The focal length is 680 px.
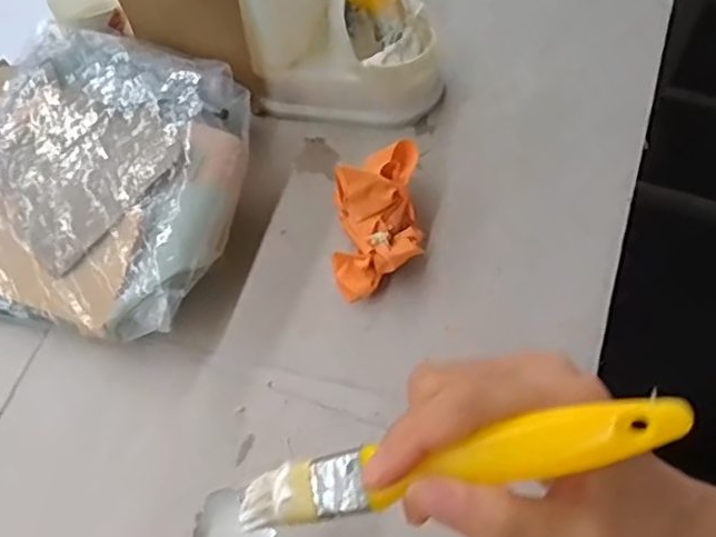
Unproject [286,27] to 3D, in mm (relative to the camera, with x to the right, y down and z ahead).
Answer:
(-53, -178, 499)

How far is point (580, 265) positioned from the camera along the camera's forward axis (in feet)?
1.526

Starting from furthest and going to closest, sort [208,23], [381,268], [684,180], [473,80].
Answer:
[684,180]
[473,80]
[208,23]
[381,268]

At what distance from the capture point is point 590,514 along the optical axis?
0.223 meters

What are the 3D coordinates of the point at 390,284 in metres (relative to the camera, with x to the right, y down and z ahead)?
(0.023, 0.011, 0.470)

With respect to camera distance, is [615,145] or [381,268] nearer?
[381,268]

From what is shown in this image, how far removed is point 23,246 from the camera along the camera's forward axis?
1.510 feet

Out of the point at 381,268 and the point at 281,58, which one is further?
the point at 281,58

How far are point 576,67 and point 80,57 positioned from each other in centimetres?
39.2

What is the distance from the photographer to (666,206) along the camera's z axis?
1152 millimetres

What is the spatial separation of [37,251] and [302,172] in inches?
7.78

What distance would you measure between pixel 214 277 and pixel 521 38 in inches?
13.17

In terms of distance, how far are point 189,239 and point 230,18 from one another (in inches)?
6.60

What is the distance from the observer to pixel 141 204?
0.448 m

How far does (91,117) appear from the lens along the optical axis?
488mm

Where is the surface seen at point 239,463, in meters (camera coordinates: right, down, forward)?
(-0.071, 0.117, 0.405)

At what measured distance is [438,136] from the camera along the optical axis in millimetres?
534

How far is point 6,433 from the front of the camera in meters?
0.420

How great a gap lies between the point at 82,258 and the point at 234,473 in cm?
17.3

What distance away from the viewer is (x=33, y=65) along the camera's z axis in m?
0.537

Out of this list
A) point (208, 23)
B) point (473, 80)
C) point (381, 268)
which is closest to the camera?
point (381, 268)

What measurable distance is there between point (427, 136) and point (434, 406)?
0.341 metres

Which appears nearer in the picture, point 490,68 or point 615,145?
point 615,145
